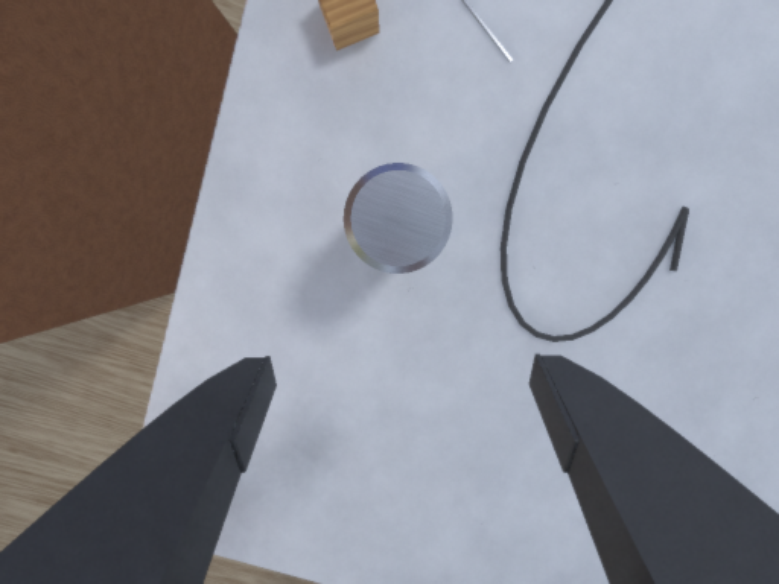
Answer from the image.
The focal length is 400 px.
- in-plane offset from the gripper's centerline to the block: Left 3 centimeters, up 9 centimeters.
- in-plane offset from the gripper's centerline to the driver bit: Right 7 centimeters, up 9 centimeters.
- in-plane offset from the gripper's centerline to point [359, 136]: Left 3 centimeters, up 2 centimeters.
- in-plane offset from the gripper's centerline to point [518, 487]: Right 11 centimeters, down 26 centimeters.
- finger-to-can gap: 10 centimeters.
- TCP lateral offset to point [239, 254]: Left 13 centimeters.
